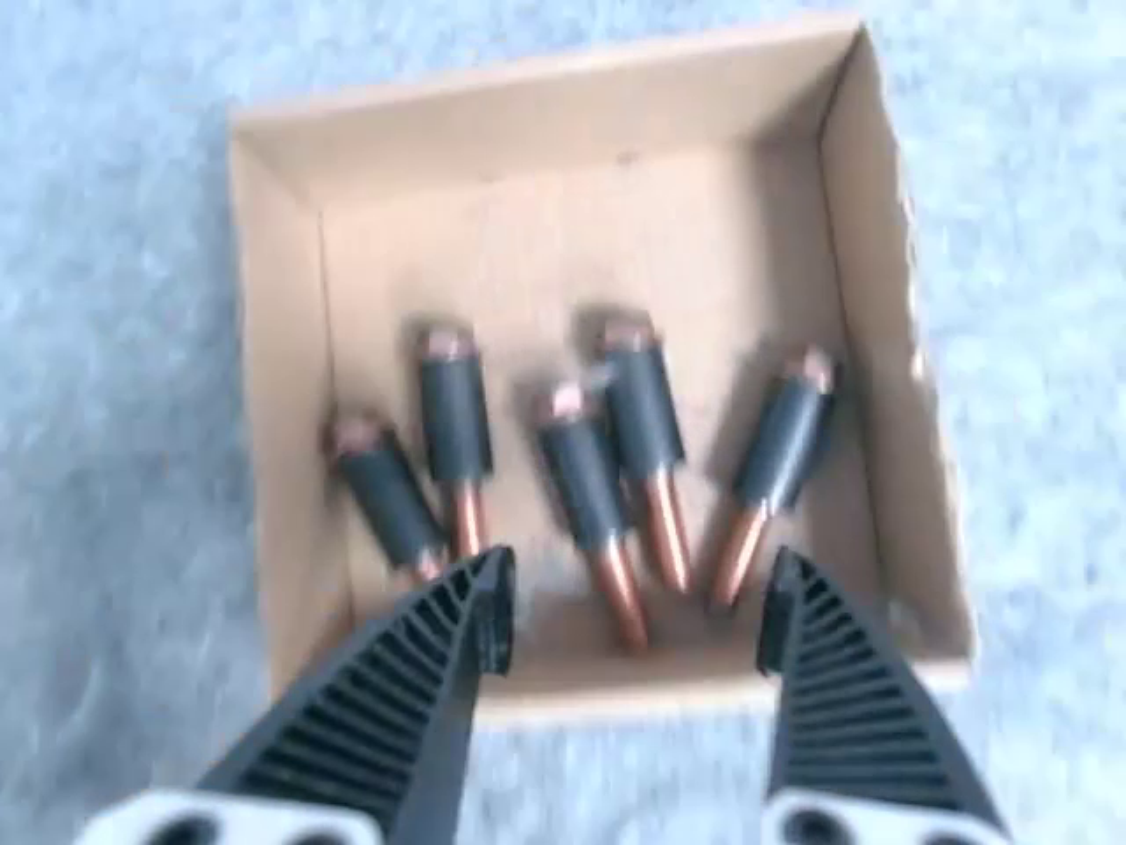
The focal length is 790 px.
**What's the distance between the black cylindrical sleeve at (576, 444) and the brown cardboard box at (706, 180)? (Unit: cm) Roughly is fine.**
About 9 cm

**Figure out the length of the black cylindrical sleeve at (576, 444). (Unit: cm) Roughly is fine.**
About 3 cm

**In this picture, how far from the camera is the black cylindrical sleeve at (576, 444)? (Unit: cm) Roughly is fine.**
About 21 cm

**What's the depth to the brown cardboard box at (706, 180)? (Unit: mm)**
About 228 mm

